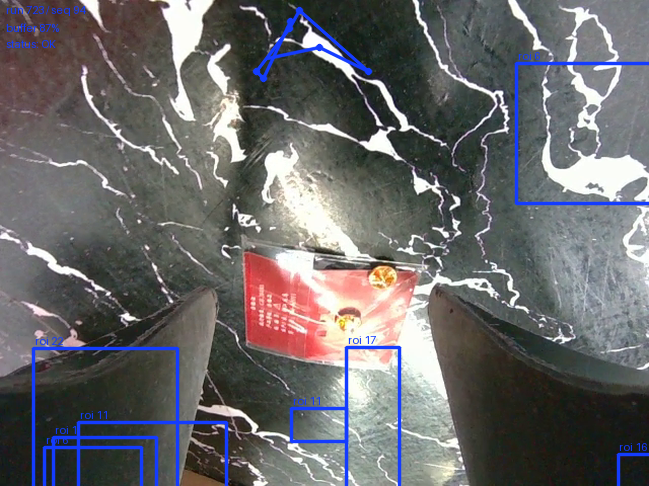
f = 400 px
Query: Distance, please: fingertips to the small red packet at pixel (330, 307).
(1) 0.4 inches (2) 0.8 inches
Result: 2
